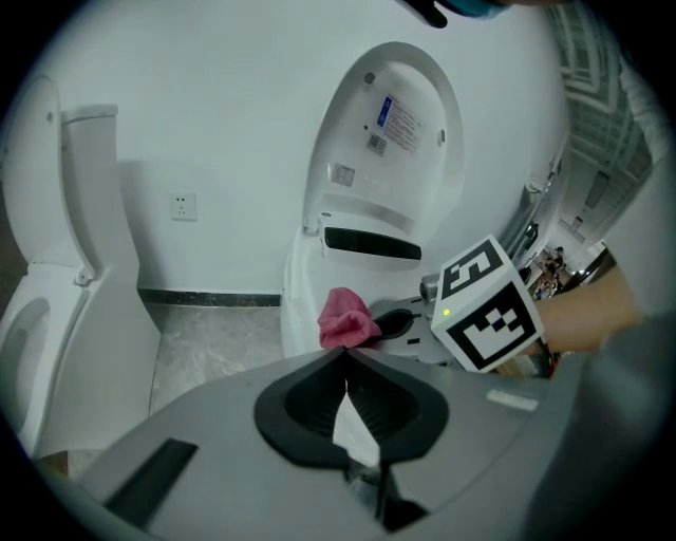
Of the spot at (339, 255) and the spot at (389, 190), the more remote from the camera is the spot at (389, 190).
Of the spot at (410, 255) and the spot at (357, 393), the more remote from the camera is the spot at (410, 255).
Of the spot at (214, 193) and the spot at (451, 346), the more remote from the camera is the spot at (214, 193).
Taking depth into account, the spot at (357, 393) and the spot at (410, 255) are 15.1 inches apart.
A straight line from the spot at (339, 255) to the spot at (451, 346) would be 9.7 inches long.
The spot at (381, 155) has a depth from the camera of 12.7 inches.
The distance of the spot at (381, 155) from the spot at (389, 190) is about 3.5 inches.
